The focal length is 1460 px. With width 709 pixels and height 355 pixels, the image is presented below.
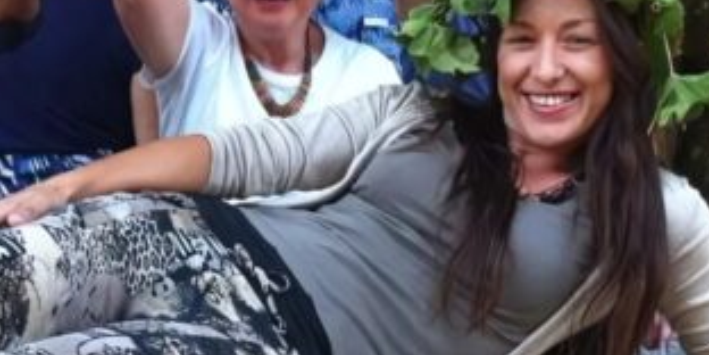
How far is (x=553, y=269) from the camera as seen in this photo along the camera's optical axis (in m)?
2.57

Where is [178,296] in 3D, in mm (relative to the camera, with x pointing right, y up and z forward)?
(-300, -203, 2489)

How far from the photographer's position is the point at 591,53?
8.62 feet

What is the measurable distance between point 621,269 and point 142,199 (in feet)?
2.75

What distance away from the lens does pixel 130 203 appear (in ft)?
8.41

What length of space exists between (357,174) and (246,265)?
321 millimetres

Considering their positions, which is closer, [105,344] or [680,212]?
[105,344]

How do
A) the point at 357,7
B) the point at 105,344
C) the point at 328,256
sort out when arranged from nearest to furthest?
the point at 105,344 < the point at 328,256 < the point at 357,7

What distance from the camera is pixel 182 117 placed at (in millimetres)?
3009

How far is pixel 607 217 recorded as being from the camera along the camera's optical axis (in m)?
2.51

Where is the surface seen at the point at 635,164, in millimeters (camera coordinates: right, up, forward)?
(481, 22, 2555)

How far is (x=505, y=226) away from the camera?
257 cm

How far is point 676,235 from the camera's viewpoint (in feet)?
8.44

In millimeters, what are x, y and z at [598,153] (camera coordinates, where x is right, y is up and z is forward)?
(426, 42, 2594)

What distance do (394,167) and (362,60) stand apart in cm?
56

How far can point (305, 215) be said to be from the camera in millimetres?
2695

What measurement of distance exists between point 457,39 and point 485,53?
0.09m

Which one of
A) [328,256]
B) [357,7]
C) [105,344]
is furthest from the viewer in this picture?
[357,7]

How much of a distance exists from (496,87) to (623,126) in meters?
0.25

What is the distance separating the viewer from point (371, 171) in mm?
2710

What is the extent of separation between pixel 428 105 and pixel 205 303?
61 cm

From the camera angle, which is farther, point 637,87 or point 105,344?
point 637,87

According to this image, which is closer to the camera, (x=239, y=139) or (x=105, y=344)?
(x=105, y=344)
